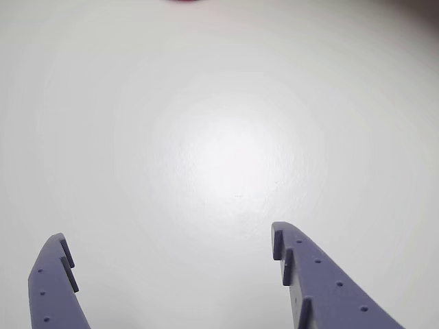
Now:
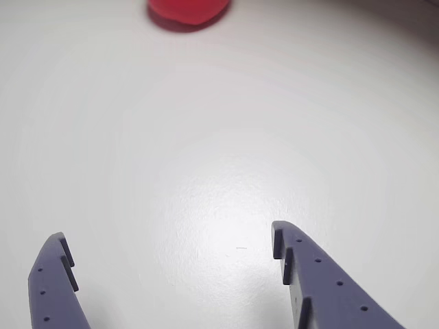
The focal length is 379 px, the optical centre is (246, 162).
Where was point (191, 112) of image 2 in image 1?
[194, 76]
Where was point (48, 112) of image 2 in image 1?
[64, 79]
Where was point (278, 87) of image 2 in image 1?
[271, 51]
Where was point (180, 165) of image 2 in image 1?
[186, 124]
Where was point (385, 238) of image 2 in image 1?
[359, 190]
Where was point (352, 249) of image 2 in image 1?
[331, 198]
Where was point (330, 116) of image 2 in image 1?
[316, 79]
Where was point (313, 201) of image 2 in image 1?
[298, 156]
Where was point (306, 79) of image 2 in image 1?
[296, 44]
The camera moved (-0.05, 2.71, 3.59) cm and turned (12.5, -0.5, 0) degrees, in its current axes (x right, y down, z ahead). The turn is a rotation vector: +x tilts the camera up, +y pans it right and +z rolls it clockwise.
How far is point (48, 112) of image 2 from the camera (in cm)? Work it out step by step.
Match in image 1: (64, 79)
Lens distortion: too large to triangulate
Depth by eye ~ 23.2 cm
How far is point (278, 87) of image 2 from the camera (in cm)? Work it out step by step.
Match in image 1: (271, 51)
Lens distortion: too large to triangulate
Depth by eye ~ 24.0 cm
